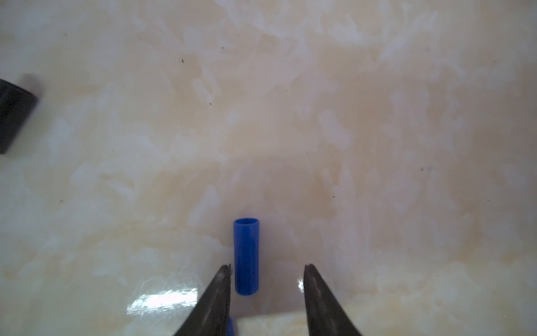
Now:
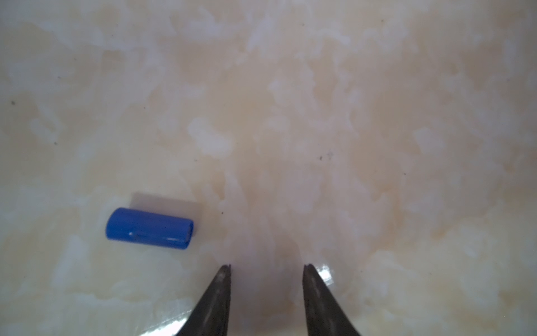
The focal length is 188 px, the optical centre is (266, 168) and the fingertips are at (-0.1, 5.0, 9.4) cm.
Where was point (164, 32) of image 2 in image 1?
[314, 29]
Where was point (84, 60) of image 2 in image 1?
[245, 38]
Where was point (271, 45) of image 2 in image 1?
[399, 62]
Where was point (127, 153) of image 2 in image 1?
[265, 125]
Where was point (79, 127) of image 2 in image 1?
[231, 94]
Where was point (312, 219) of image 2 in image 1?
[405, 220]
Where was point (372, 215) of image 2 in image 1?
[455, 229]
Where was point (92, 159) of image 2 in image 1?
[237, 124]
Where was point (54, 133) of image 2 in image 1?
[211, 94]
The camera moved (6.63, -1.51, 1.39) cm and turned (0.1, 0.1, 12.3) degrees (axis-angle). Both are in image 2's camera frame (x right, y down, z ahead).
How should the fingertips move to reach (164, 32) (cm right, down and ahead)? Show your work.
Match in image 1: (314, 29)
Lens distortion: small
Corrected for the turn = (314, 29) rotated by (-0.1, -0.1, -12.3) degrees = (283, 23)
Parallax in x = 283 − 164 = 119 px
Pixels from centre = 283 − 266 = 17 px
Depth = (focal length × move right − pixels from centre × move ahead) / parallax = (188 × 6.63 − 17 × 1.39) / 119 = (1246.44 − 23.63) / 119 = 1222.81 / 119 = 10.3 cm
Right of the camera ≈ -5.6 cm
Down from the camera ≈ -7.0 cm
Offset = (right, down, depth) − fingertips = (-5.6, -7.0, 10.3) − (-0.1, 5.0, 9.4) = (-5.5, -12.0, 0.9) cm
Between the fingers? no
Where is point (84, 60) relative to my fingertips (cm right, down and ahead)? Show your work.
Match in image 1: (245, 38)
Lens distortion: small
Corrected for the turn = (245, 38) rotated by (-0.1, -0.1, -12.3) degrees = (218, 46)
Parallax in x = 218 − 84 = 134 px
Pixels from centre = 218 − 266 = -48 px
Depth = (focal length × move right − pixels from centre × move ahead) / parallax = (188 × 6.63 − (-48) × 1.39) / 134 = (1246.44 − (-66.72)) / 134 = 1313.16 / 134 = 9.8 cm
Right of the camera ≈ -9.6 cm
Down from the camera ≈ -5.3 cm
Offset = (right, down, depth) − fingertips = (-9.6, -5.3, 9.8) − (-0.1, 5.0, 9.4) = (-9.5, -10.3, 0.4) cm
Between the fingers? no
